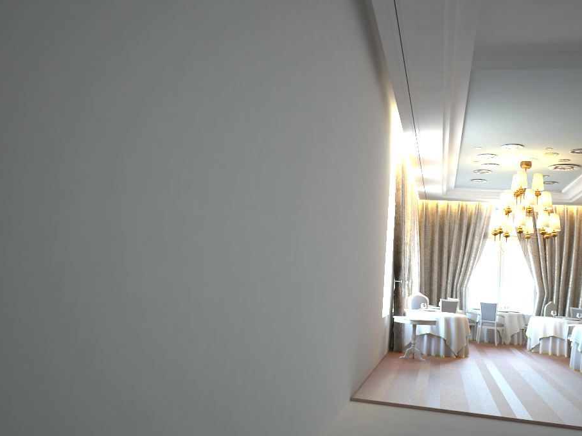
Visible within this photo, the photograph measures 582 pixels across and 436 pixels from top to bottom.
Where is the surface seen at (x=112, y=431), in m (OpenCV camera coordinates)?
(-0.56, 0.67, 1.80)

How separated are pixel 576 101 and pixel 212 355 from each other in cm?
798

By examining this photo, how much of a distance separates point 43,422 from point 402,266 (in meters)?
10.8

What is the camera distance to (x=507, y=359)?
11807mm

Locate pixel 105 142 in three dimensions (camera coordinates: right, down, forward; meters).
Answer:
(-0.55, -0.22, 1.69)

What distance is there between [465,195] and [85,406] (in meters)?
16.2

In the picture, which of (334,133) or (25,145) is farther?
(334,133)

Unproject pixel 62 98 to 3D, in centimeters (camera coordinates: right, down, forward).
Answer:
(-60, -31, 149)

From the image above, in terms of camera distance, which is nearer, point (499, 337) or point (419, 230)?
point (499, 337)

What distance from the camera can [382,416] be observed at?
6.10 m

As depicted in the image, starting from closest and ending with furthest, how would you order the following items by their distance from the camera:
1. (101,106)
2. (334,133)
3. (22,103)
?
(22,103) < (101,106) < (334,133)

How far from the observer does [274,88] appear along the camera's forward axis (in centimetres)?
328

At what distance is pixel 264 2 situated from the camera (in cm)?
304

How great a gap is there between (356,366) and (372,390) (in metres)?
0.43

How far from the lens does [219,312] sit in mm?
2622

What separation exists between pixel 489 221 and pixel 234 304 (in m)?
15.9

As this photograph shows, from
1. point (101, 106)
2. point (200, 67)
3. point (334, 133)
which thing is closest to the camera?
point (101, 106)

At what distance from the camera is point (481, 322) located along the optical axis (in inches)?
585

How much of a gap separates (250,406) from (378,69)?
19.5 ft

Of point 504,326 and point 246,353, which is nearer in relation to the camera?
point 246,353

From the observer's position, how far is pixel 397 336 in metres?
11.6

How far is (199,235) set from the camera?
7.76 ft

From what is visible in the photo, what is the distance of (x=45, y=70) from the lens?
1423 millimetres
